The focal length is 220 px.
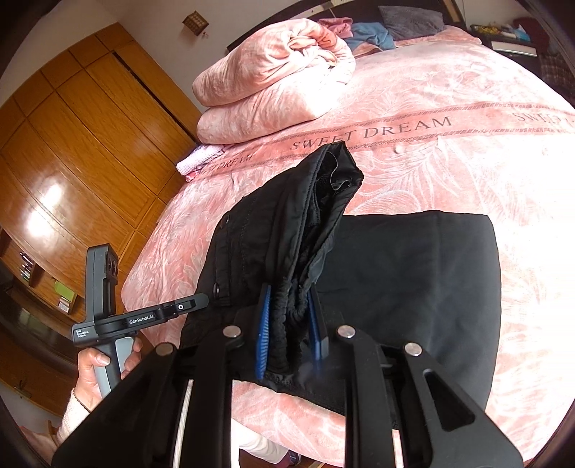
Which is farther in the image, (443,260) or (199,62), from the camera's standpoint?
(199,62)

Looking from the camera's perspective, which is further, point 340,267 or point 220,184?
point 220,184

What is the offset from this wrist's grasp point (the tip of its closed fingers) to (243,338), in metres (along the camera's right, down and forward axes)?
(-0.019, 0.003, -0.053)

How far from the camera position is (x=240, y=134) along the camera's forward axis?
0.776m

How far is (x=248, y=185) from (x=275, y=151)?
137 millimetres

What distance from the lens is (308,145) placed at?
53.1 cm

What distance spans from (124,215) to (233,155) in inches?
56.86

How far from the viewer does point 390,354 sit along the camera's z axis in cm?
6.9

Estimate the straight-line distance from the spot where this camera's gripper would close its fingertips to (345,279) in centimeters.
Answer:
10.1

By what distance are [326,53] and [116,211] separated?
1918mm

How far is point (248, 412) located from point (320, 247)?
0.790 ft

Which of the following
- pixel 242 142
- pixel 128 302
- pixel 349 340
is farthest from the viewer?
pixel 242 142

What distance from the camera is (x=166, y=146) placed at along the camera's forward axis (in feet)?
6.153

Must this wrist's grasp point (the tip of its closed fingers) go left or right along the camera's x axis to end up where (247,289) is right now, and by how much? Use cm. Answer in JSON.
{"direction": "left", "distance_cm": 3.0}

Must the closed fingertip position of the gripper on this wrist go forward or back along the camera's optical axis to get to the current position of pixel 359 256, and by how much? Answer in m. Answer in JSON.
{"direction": "forward", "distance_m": 0.086}

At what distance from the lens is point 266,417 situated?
0.194 m

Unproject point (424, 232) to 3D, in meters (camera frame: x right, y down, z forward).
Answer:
(0.133, -0.004, 0.186)

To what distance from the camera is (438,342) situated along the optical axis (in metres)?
0.132

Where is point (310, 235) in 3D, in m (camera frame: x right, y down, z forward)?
(0.012, 0.000, 0.126)

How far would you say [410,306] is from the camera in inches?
6.31

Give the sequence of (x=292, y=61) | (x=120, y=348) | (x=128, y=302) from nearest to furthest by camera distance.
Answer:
(x=120, y=348) → (x=292, y=61) → (x=128, y=302)

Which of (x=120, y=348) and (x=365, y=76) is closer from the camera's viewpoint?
(x=120, y=348)

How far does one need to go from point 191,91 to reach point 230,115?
196.7 centimetres

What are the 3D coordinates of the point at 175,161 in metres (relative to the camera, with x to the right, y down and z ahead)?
(-1.182, -0.772, 1.975)

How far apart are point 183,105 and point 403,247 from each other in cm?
266.6

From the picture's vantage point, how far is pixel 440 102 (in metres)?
0.361

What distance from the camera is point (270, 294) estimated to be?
11.7 cm
